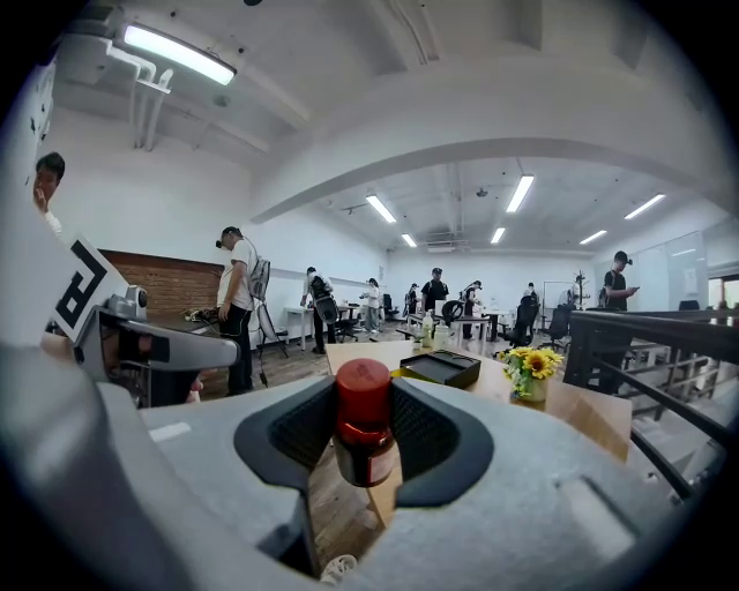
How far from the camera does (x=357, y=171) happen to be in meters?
1.41

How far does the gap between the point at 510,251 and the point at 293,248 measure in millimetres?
6368

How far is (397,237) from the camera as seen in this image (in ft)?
19.79

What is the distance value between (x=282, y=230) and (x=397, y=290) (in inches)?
181.72

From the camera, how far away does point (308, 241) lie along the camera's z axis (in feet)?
11.98

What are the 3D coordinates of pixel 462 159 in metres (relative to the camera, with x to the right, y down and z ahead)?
(0.785, -1.072, 1.118)

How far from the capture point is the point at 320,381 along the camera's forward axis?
91 millimetres

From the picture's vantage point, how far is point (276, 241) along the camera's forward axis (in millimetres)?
2978

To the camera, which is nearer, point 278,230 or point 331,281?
point 278,230

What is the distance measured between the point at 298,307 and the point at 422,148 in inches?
131.30

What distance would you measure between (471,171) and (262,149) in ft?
12.09

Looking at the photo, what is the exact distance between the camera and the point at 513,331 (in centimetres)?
248.1

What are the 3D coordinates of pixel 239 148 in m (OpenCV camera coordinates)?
(-1.917, -2.186, 1.864)

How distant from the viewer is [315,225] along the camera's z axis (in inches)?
149.11

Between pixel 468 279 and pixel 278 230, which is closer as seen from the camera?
pixel 278 230

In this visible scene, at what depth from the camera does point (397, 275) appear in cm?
654.8
